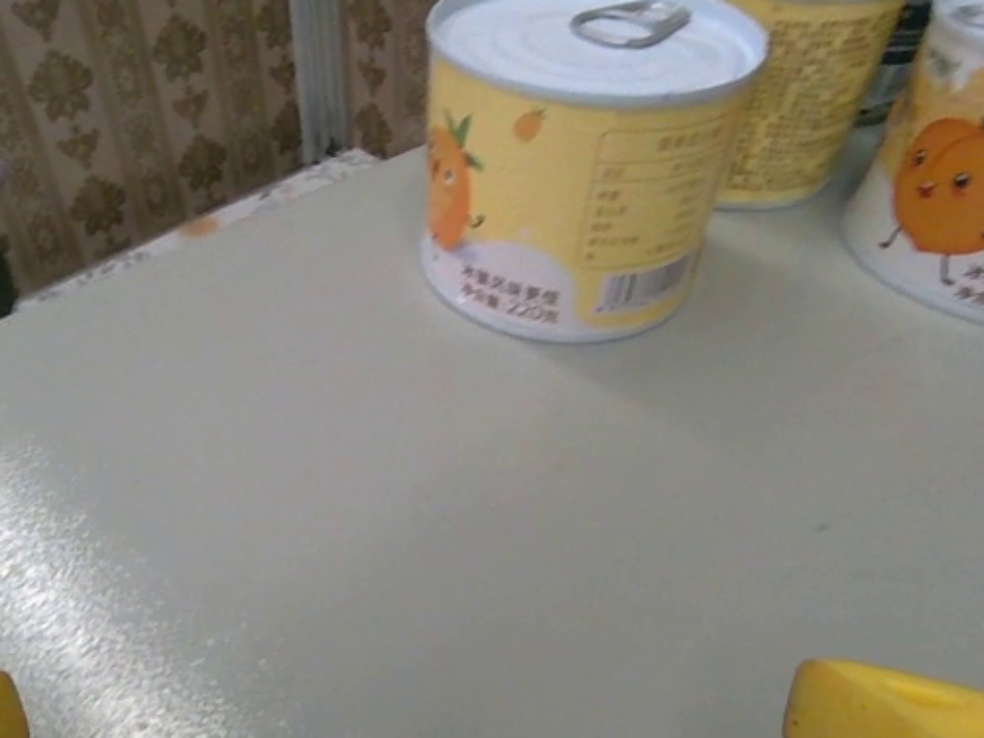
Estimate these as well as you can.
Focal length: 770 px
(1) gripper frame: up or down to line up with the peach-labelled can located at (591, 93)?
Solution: up
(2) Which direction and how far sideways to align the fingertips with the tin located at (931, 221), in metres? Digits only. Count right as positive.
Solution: +0.133
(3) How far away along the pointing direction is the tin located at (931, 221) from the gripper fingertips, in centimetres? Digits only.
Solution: 12.1
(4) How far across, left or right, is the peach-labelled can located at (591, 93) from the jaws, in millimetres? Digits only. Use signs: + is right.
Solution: +38
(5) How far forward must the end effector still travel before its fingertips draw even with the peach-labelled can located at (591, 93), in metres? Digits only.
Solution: 0.093
